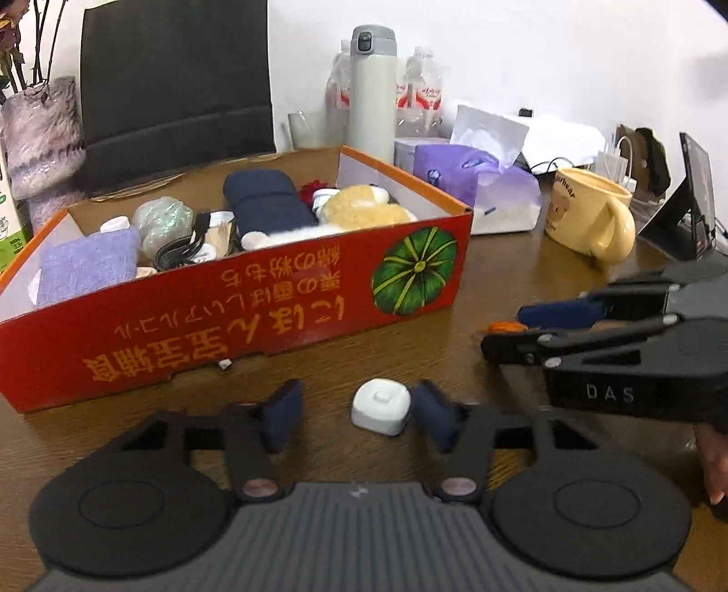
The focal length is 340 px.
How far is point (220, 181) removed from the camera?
32.0cm

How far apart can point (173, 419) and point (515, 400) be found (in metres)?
0.162

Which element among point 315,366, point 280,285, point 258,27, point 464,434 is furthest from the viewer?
point 258,27

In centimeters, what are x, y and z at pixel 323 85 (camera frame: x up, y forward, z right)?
(35.3, 46.7, -5.9)

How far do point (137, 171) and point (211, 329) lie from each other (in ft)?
1.076

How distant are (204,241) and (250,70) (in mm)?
232

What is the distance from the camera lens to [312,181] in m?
0.361

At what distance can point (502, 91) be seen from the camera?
1.865ft

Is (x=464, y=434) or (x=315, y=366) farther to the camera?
(x=315, y=366)

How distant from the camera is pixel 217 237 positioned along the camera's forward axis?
0.901ft

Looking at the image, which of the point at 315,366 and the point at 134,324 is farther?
the point at 315,366

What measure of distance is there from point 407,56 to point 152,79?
412 mm

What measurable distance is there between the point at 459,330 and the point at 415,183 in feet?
0.367

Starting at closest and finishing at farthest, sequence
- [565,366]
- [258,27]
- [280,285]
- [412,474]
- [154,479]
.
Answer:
[154,479] < [565,366] < [412,474] < [280,285] < [258,27]

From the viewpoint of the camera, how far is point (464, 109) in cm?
36.0

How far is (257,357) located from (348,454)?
8.0cm

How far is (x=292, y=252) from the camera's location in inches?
6.07

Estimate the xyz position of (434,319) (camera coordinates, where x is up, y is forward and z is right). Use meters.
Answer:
(-0.010, 0.220, 0.048)

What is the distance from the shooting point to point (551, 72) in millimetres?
569

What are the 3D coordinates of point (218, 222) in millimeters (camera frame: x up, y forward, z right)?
(85, 320, -145)

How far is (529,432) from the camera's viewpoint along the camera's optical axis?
8.2 centimetres

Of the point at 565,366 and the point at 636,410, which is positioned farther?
the point at 565,366

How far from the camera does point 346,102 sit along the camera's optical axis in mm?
444
